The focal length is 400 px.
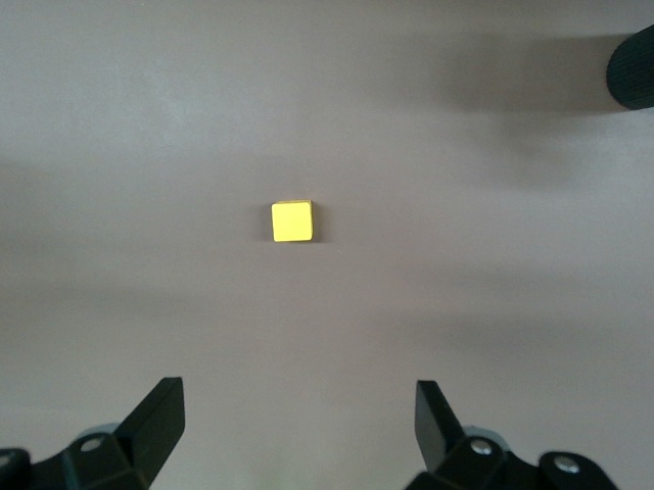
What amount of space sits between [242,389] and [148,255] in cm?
25.0

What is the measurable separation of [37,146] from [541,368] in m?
0.80

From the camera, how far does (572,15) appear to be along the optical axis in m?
0.50

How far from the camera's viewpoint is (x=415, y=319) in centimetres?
58.4

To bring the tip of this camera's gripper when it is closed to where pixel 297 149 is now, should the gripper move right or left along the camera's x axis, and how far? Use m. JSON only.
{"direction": "left", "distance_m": 0.033}

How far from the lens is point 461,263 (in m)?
0.57

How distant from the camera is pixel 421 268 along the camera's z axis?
1.869 ft

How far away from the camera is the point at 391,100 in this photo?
20.79 inches

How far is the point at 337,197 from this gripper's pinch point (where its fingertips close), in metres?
0.41

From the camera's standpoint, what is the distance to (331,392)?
0.61 m

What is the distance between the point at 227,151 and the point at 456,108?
12.47 inches

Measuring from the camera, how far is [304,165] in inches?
21.61

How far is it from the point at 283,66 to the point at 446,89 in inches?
8.59

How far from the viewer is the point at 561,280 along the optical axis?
56.5 cm

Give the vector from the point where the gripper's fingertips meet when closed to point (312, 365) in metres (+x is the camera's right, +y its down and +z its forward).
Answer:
(-0.016, 0.123, 0.441)

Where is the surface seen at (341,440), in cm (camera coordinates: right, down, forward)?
(1.9, 30.9, 62.7)

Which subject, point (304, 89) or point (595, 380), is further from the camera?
point (595, 380)

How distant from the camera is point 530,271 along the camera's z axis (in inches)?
22.21

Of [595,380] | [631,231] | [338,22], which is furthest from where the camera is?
[595,380]

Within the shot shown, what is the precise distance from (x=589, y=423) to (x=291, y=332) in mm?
480

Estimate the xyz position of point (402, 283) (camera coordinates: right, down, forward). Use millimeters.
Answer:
(105, 53, 575)

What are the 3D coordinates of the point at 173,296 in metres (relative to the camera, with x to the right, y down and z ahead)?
(-0.235, 0.075, 0.592)

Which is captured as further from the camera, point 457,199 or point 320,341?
point 320,341

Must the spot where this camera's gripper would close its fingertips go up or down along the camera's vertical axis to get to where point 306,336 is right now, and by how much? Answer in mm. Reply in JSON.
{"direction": "down", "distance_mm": 76}

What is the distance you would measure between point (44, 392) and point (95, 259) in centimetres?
24.6

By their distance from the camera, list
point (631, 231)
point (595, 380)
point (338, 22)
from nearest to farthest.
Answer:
1. point (338, 22)
2. point (631, 231)
3. point (595, 380)

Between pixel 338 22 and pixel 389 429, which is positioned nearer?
pixel 338 22
